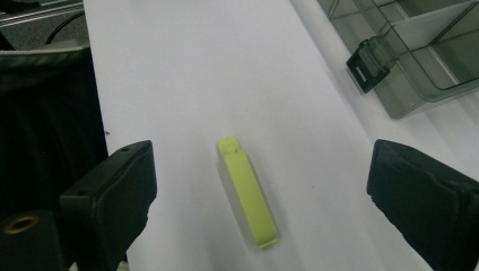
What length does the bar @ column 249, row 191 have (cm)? 6.6 cm.
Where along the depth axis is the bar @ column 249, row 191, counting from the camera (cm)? 14.2 cm.
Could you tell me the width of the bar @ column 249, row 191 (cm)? 1.4 cm.
